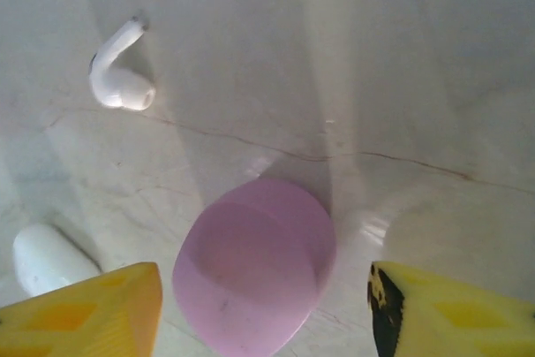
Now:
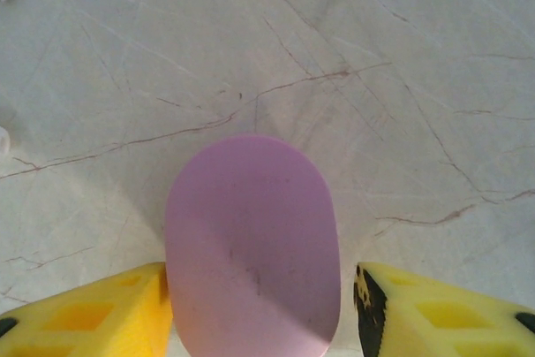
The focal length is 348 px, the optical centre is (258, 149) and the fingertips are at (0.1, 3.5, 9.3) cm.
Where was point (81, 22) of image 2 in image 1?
[224, 12]
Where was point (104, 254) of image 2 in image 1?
[195, 204]
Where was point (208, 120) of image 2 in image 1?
[302, 151]
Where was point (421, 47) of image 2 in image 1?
out of view
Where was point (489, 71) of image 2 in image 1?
out of view
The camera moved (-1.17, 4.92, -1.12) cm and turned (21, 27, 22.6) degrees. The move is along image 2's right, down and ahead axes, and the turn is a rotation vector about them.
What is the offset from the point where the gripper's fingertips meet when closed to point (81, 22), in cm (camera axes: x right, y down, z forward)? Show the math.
In image 1: (224, 12)
Lens distortion: small
Without the rotation = (224, 12) rotated by (-21, -27, -22.6) degrees = (13, 194)
Disparity in y = 194 - 22 = 172 px
Pixels from centre = 194 - 149 = 45 px
Depth = (focal length · move down - pixels from centre · move ahead) / disparity = (348 · 4.92 - 45 · (-1.12)) / 172 = (1712.16 - (-50.4)) / 172 = 1762.56 / 172 = 10.2 cm
Right of the camera = (x - centre x) · depth / focal length = (81 - 258) · 10.2 / 348 = -5.2 cm
Down from the camera = (y - centre y) · depth / focal length = (22 - 149) · 10.2 / 348 = -3.7 cm
Offset = (right, down, depth) - fingertips = (-5.2, -3.7, 10.2) - (0.1, 3.5, 9.3) = (-5.3, -7.2, 0.9) cm
Between the fingers? no
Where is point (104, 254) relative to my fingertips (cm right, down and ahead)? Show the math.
In image 1: (195, 204)
Lens distortion: small
Without the rotation = (195, 204) rotated by (-21, -27, -22.6) degrees = (39, 453)
Disparity in y = 453 - 254 = 199 px
Pixels from centre = 453 - 149 = 304 px
Depth = (focal length · move down - pixels from centre · move ahead) / disparity = (348 · 4.92 - 304 · (-1.12)) / 199 = (1712.16 - (-340.48)) / 199 = 2052.64 / 199 = 10.3 cm
Right of the camera = (x - centre x) · depth / focal length = (104 - 258) · 10.3 / 348 = -4.6 cm
Down from the camera = (y - centre y) · depth / focal length = (254 - 149) · 10.3 / 348 = 3.1 cm
Offset = (right, down, depth) - fingertips = (-4.6, 3.1, 10.3) - (0.1, 3.5, 9.3) = (-4.7, -0.4, 1.0) cm
Between the fingers? maybe
